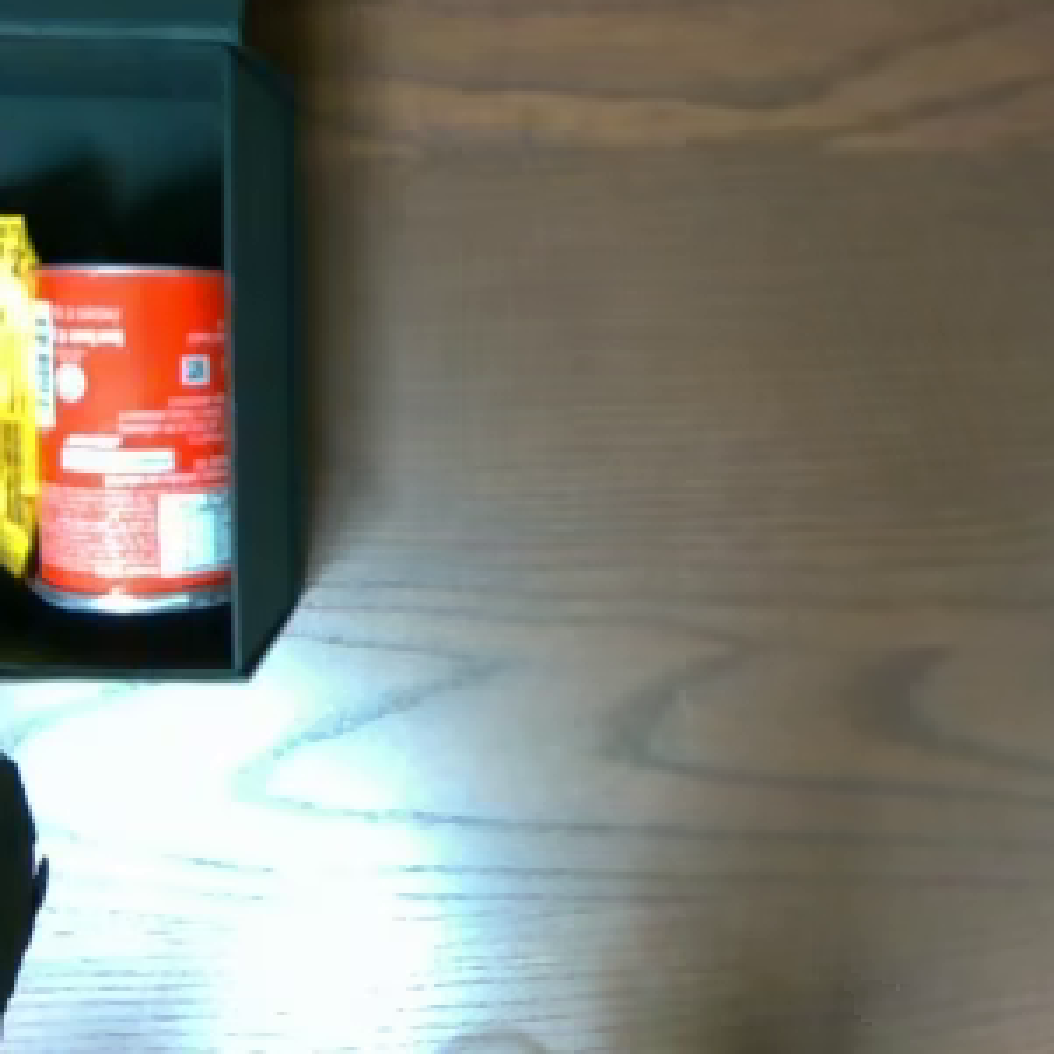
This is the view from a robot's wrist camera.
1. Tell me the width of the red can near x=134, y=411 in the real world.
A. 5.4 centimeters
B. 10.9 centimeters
A
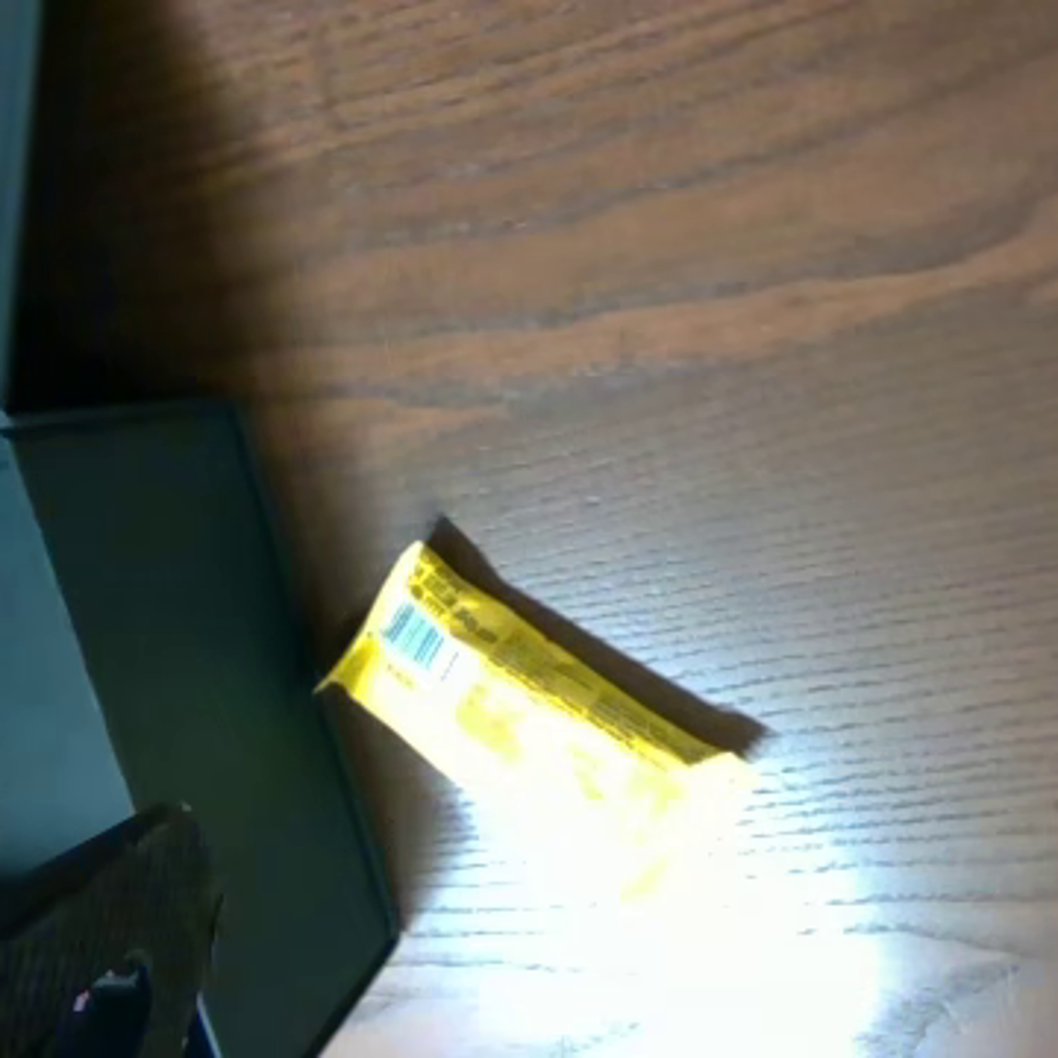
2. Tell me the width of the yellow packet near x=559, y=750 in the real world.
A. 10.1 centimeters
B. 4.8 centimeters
B
